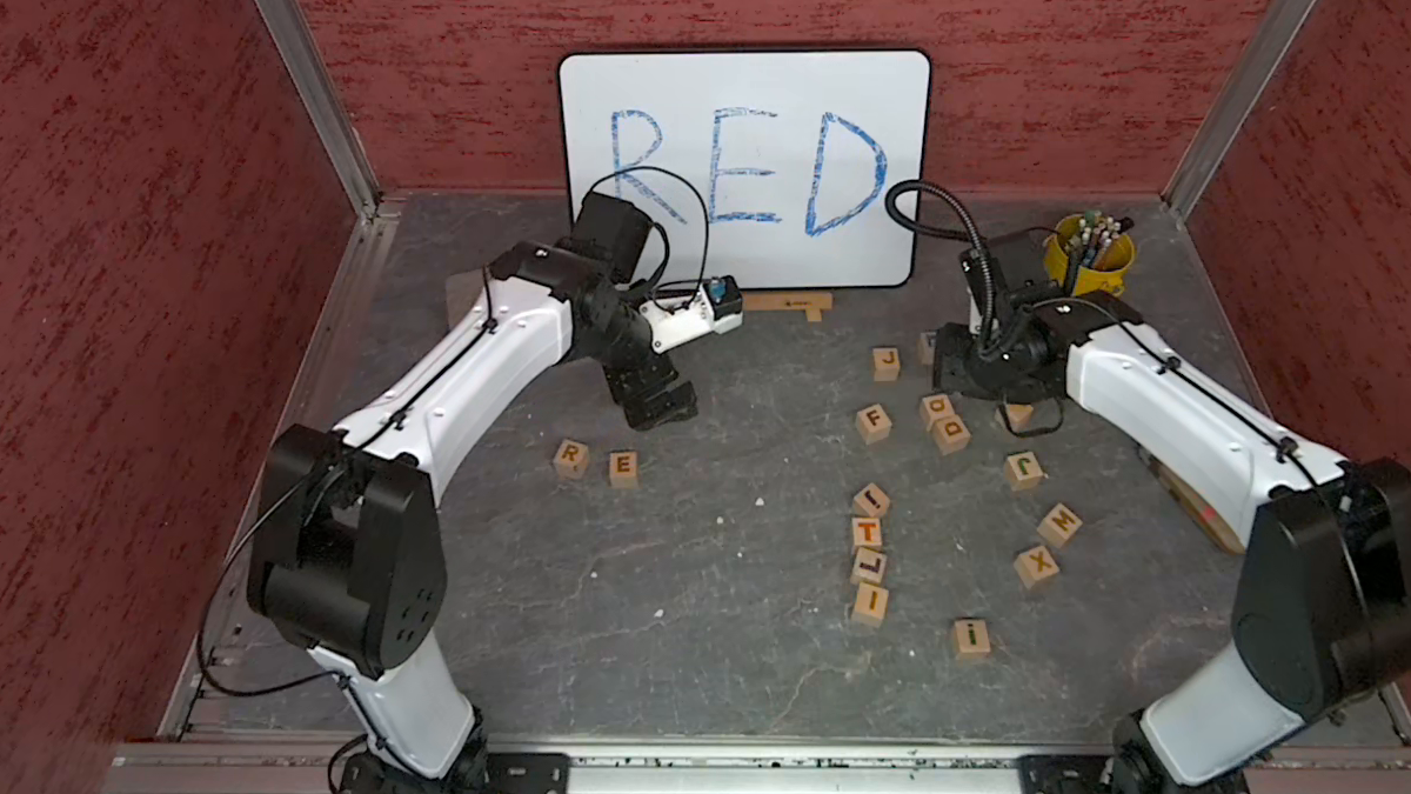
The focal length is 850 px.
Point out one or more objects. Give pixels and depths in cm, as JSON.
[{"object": "wooden block letter R", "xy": [570, 459], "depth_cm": 94.1}, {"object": "wooden block lower I", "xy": [873, 599], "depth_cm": 84.3}, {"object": "wooden block letter M", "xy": [1061, 522], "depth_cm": 89.8}, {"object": "wooden block letter F", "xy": [875, 425], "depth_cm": 96.7}, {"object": "wooden block letter C", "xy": [1022, 471], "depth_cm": 93.2}, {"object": "wooden block small i", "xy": [971, 636], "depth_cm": 82.3}]
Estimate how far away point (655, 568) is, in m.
0.890
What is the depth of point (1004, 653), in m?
0.842
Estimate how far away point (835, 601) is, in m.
0.872
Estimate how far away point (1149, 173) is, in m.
1.245
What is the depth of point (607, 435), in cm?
99.0
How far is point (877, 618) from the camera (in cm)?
83.8
